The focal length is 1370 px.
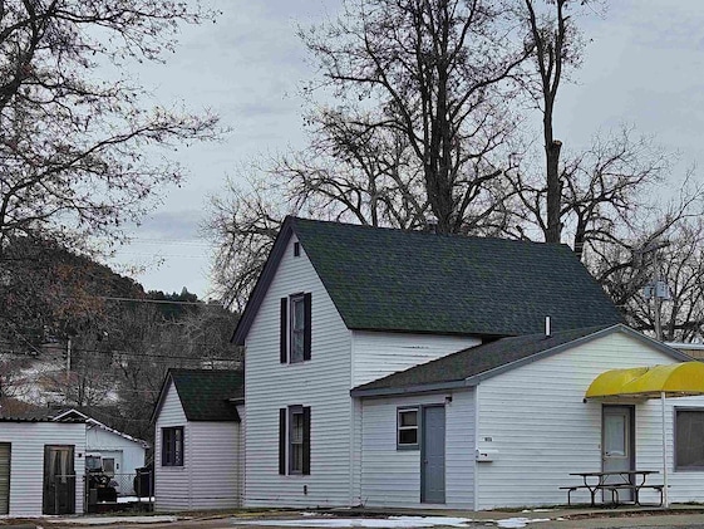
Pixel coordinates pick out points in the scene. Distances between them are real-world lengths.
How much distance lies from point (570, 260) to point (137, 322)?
144 ft

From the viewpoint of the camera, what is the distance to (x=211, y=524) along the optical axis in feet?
79.5

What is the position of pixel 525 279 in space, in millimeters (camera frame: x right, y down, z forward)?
(4709, 410, 37312)

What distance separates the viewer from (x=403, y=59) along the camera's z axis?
167 ft

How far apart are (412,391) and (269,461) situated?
304 inches

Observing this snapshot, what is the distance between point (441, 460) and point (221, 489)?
485 inches

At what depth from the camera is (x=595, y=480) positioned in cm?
2973

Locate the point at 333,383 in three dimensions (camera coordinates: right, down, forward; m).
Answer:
(-0.46, 2.92, 33.63)

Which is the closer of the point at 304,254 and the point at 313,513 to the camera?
the point at 313,513

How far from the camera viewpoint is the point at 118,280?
2987 centimetres

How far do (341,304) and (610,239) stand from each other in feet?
67.2

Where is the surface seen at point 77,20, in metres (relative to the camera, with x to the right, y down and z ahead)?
(-5.86, -5.20, 29.41)

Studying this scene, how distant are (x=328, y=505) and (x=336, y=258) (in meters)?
6.19

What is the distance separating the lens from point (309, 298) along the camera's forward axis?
35.1 meters

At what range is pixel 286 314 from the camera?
119 feet

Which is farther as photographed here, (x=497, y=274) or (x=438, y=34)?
(x=438, y=34)

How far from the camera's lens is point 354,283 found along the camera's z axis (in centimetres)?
3407

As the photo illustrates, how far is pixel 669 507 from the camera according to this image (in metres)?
28.4

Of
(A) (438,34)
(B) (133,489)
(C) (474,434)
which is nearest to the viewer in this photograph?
(C) (474,434)

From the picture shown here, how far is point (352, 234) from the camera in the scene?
3619 cm

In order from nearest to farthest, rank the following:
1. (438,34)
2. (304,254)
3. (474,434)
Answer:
(474,434) → (304,254) → (438,34)

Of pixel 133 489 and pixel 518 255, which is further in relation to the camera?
pixel 133 489

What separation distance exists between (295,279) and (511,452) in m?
9.26
